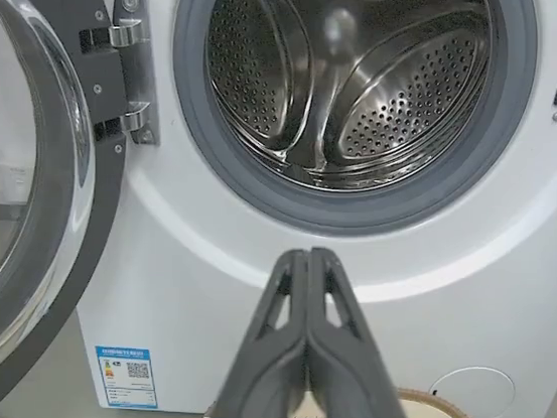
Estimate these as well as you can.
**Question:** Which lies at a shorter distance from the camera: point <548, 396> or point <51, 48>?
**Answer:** Point <51, 48>

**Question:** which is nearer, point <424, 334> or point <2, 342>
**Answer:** Point <2, 342>

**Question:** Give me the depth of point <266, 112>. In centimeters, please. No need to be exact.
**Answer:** Around 86 cm

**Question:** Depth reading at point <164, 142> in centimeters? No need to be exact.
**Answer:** Around 52 cm

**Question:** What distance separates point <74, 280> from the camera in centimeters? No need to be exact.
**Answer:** Around 45 cm

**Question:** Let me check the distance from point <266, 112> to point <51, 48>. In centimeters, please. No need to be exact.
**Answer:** Around 58 cm

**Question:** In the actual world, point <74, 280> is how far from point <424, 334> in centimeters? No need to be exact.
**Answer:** Around 38 cm

